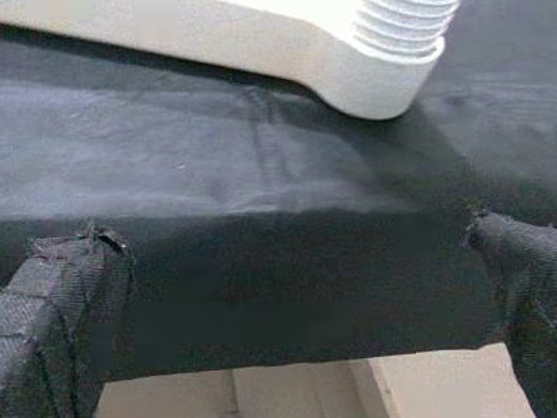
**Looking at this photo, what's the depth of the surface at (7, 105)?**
8.9 inches.

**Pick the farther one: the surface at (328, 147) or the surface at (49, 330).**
The surface at (328, 147).

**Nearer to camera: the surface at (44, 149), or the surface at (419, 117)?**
The surface at (44, 149).

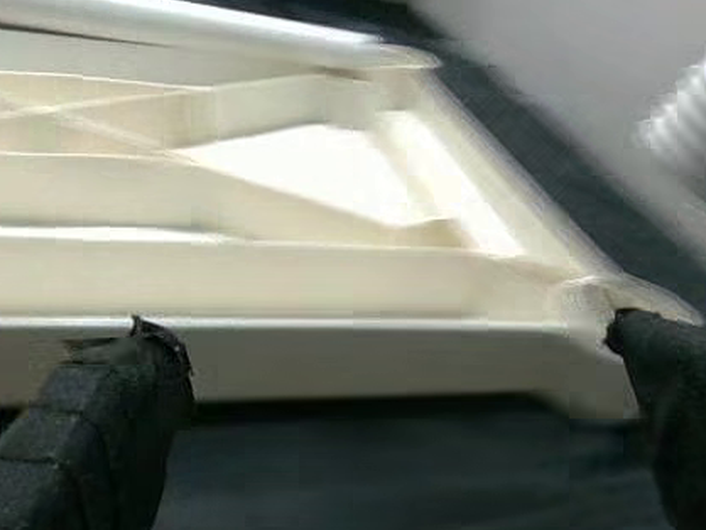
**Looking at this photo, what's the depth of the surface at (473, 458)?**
9.9 inches.

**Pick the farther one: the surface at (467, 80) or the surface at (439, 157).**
The surface at (467, 80).

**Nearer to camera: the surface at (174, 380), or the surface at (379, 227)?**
The surface at (174, 380).

